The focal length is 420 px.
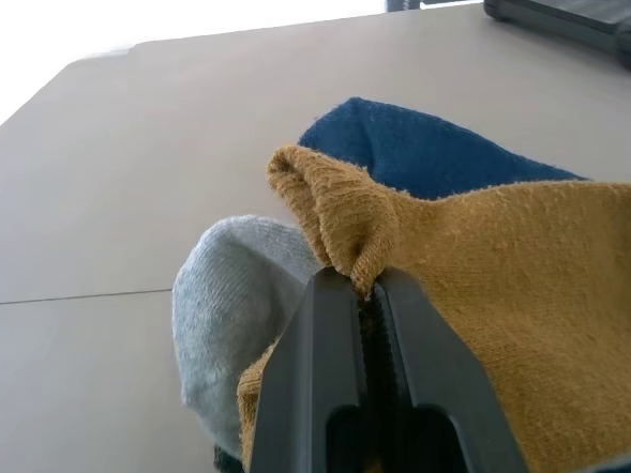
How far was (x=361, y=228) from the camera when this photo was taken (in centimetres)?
8.9

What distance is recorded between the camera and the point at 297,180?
10.2 centimetres

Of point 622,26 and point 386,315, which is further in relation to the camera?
point 622,26

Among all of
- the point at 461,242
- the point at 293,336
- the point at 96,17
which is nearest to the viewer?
the point at 293,336

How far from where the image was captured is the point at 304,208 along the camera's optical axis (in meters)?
0.10

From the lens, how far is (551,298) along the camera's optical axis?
11.2 cm

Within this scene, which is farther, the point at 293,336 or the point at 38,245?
the point at 38,245

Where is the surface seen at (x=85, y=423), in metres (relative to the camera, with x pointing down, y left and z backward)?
(0.066, 0.081, -0.146)

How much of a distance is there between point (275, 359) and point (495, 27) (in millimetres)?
426

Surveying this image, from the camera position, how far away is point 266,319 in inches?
4.40

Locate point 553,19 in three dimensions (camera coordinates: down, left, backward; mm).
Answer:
(-183, -200, -354)

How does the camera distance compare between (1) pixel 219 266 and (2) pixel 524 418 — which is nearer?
(2) pixel 524 418

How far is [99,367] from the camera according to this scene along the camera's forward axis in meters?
0.16

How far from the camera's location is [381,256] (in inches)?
3.44

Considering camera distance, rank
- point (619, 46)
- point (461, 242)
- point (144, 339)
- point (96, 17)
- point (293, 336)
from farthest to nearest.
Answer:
point (96, 17), point (619, 46), point (144, 339), point (461, 242), point (293, 336)

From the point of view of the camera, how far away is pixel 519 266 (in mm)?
113

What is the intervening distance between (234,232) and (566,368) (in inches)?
3.35

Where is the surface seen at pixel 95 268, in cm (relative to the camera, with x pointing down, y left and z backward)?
(1.6, 11.0, -21.0)

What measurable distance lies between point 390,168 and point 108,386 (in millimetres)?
141

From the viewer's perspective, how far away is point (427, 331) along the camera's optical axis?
0.07 m

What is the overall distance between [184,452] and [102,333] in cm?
7.2

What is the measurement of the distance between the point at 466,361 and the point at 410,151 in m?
0.13

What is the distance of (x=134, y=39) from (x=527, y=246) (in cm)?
64.4
